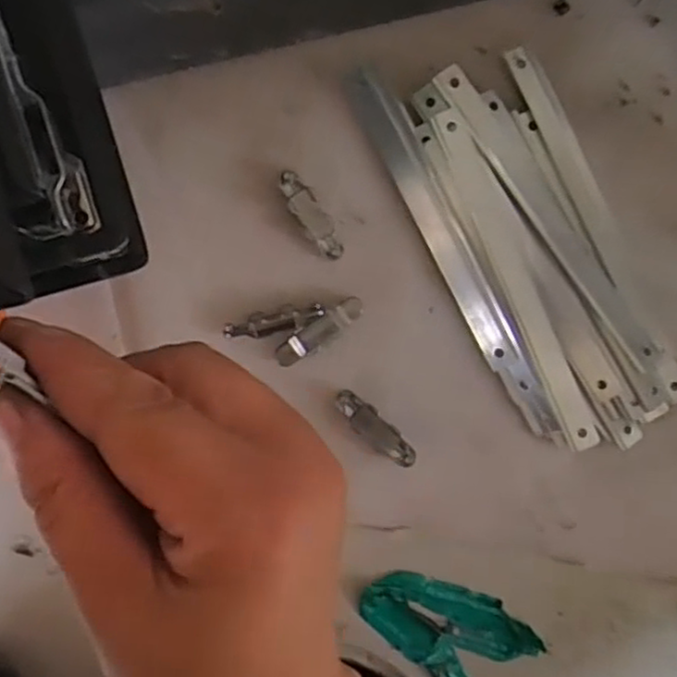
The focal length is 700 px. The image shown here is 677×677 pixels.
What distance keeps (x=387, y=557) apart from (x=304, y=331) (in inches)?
5.94

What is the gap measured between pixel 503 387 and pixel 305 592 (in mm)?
290

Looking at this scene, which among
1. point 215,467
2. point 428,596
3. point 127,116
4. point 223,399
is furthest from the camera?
point 428,596

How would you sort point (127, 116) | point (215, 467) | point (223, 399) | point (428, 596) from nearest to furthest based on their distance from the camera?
point (215, 467)
point (223, 399)
point (127, 116)
point (428, 596)

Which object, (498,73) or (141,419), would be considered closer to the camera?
(141,419)

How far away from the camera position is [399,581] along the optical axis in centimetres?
43.9

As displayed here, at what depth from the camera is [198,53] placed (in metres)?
0.40

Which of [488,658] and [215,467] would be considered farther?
[488,658]

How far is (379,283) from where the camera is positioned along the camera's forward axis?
42.6 cm

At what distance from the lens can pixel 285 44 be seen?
421 millimetres

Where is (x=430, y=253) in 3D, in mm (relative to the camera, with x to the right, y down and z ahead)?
(57, -52, 432)

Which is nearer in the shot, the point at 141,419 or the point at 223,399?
the point at 141,419

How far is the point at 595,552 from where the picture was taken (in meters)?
0.46

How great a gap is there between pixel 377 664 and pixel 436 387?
0.532 feet

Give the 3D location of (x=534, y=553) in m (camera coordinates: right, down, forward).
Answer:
(0.127, 0.139, 0.453)

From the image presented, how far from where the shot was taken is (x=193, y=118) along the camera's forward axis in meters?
0.41

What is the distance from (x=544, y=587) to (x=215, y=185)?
13.05 inches

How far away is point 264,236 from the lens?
0.42 m

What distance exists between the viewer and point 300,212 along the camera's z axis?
41.6cm

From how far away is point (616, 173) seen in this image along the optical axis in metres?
0.45

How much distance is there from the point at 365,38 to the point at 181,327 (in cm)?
20.8

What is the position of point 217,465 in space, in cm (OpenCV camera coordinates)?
(-2.7, 2.9, 15.8)

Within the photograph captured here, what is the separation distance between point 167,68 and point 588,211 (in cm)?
27.2
